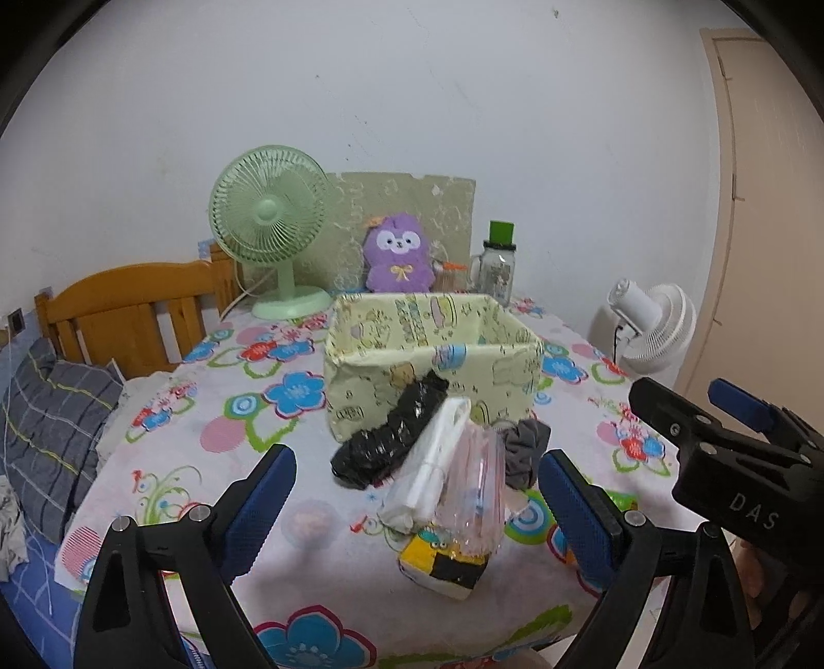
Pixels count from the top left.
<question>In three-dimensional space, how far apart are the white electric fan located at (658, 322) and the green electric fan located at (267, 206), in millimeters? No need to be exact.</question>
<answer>I'd say 950 millimetres.</answer>
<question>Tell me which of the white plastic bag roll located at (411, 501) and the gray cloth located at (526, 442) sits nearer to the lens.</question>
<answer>Closer: the white plastic bag roll</answer>
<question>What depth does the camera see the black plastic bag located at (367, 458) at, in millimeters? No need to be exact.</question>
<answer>Estimated at 225 millimetres.</answer>
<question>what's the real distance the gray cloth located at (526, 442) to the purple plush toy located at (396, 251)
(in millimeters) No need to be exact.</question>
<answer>It's about 494 millimetres.</answer>
